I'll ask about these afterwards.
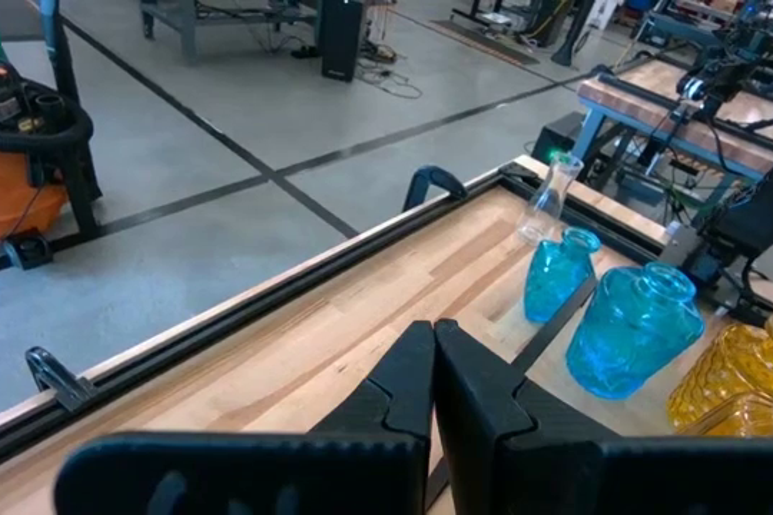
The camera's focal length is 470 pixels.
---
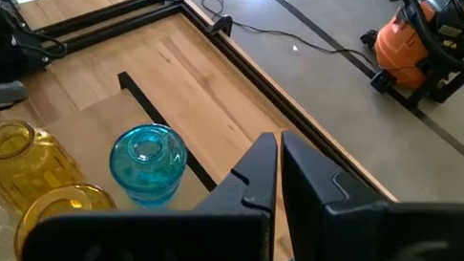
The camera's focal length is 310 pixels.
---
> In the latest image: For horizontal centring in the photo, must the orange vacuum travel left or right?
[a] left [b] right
a
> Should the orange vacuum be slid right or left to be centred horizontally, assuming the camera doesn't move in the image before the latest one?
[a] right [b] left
a
